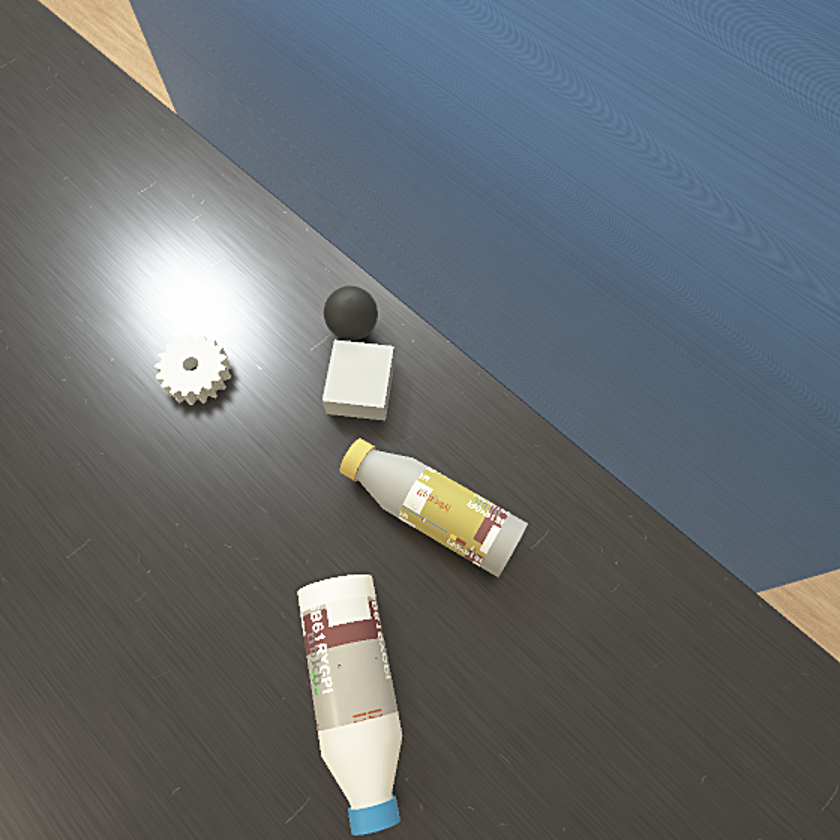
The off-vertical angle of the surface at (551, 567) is 90 degrees.
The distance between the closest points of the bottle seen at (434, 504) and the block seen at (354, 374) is 2.7 centimetres.
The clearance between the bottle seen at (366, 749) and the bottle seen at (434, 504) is 4.6 centimetres.
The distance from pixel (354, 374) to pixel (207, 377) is 12.0 centimetres.
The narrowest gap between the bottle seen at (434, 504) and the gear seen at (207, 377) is 12.9 centimetres.
